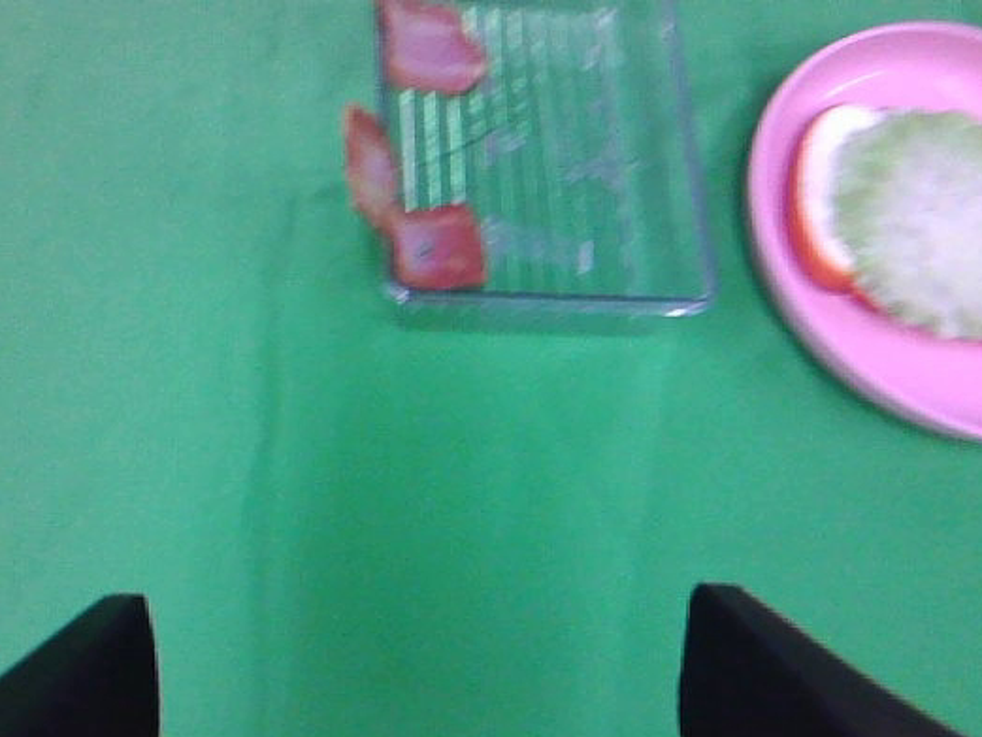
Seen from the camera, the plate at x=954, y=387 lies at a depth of 16.5 inches.
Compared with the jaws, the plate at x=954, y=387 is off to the right.
